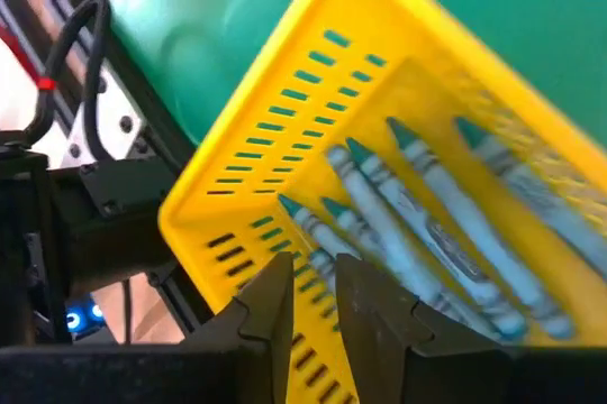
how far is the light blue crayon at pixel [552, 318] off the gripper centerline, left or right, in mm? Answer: About 79 mm right.
